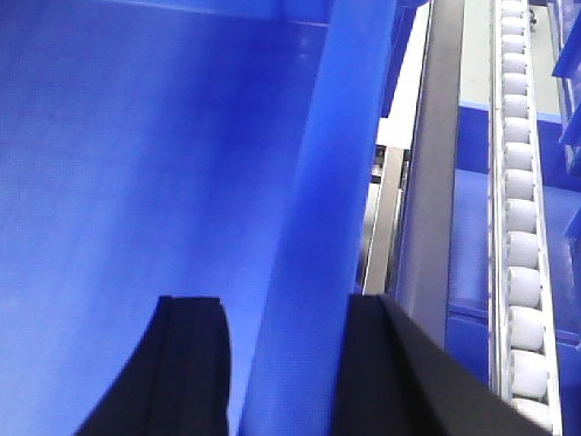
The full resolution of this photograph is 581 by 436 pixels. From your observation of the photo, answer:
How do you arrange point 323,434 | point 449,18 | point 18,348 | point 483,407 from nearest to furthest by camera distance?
point 483,407, point 323,434, point 18,348, point 449,18

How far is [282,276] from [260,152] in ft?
0.601

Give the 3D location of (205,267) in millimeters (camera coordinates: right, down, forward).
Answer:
(-41, 23, 277)

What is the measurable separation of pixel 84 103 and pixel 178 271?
0.120 metres

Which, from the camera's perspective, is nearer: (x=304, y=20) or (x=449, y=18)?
(x=304, y=20)

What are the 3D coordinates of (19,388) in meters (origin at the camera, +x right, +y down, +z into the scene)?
(-0.118, 0.074, 0.255)

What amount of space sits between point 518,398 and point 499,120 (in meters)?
0.271

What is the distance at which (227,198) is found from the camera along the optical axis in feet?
0.971

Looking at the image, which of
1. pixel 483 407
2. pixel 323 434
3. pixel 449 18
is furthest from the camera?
pixel 449 18

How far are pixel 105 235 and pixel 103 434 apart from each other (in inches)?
8.81

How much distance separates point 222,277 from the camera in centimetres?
27.4

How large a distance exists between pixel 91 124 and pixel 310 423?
9.95 inches

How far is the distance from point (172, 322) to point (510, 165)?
0.466 m

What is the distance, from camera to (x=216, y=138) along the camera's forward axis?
1.020ft

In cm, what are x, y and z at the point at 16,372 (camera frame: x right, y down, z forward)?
(-12.1, 6.8, 25.9)

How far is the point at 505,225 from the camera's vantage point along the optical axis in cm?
46.8

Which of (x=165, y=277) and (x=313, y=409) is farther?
(x=165, y=277)

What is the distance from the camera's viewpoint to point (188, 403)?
0.268 feet

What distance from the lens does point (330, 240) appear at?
13.9 cm

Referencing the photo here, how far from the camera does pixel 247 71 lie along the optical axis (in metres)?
0.325

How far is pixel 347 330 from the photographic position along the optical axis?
105 mm

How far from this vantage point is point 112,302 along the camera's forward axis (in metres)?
0.272

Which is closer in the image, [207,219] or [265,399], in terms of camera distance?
[265,399]
